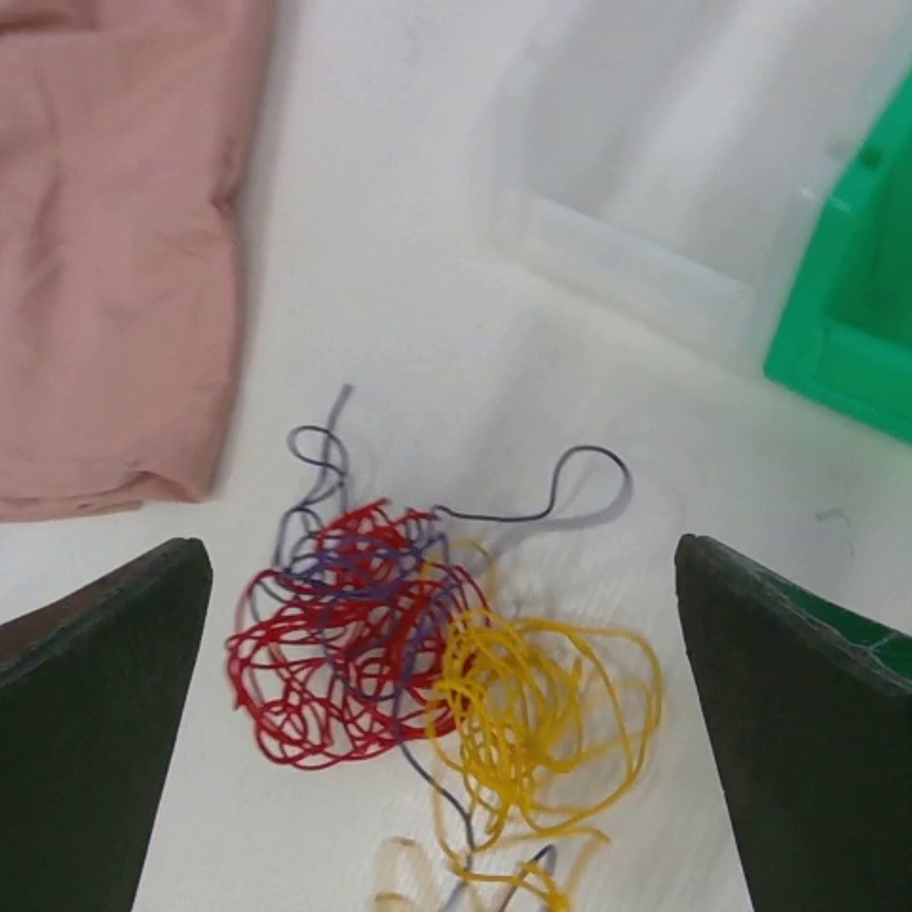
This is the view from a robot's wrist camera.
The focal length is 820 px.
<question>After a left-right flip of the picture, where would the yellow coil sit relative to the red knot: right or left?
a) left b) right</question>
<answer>a</answer>
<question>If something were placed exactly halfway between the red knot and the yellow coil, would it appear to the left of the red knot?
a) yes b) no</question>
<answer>b</answer>
